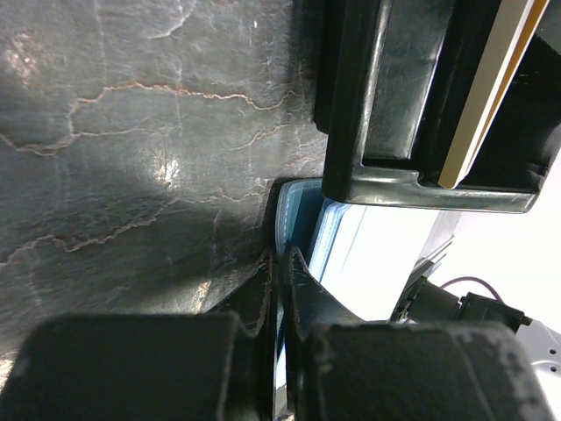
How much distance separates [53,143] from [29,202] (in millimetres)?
13

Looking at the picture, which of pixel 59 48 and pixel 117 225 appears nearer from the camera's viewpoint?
pixel 59 48

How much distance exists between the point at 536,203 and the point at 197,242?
72.9 centimetres

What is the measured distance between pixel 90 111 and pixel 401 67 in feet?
0.273

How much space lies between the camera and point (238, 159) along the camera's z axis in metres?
0.112

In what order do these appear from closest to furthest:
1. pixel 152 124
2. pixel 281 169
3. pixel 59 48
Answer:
pixel 59 48 → pixel 152 124 → pixel 281 169

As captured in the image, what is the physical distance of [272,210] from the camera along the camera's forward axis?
13.9 centimetres

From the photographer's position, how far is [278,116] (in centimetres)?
11.8

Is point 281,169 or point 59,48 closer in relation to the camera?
point 59,48

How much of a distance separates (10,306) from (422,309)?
1.604ft

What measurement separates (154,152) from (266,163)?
4.6 cm

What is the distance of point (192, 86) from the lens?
87 mm

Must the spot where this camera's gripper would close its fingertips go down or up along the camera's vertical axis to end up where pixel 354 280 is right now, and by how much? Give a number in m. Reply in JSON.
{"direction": "down", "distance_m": 0.020}

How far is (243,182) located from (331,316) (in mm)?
89

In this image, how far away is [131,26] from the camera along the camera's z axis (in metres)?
0.070

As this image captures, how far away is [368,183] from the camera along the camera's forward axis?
109 millimetres

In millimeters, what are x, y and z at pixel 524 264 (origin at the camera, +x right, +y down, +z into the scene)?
(467, 104, 665)

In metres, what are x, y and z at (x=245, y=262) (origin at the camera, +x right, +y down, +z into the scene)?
(-0.016, 0.021, 0.141)

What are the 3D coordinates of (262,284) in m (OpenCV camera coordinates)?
(-0.007, 0.021, 0.101)

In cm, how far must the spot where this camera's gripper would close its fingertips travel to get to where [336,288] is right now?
5.1

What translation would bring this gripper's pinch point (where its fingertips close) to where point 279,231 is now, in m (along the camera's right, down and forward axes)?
(-0.001, -0.011, -0.005)

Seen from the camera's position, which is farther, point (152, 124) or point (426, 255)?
point (426, 255)

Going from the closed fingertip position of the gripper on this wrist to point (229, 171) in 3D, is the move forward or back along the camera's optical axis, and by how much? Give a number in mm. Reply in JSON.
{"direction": "back", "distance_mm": 39}

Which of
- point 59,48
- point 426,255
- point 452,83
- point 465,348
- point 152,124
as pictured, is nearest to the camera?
point 465,348

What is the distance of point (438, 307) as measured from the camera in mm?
468

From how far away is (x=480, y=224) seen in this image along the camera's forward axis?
0.702 m

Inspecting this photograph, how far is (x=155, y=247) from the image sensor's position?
100 millimetres
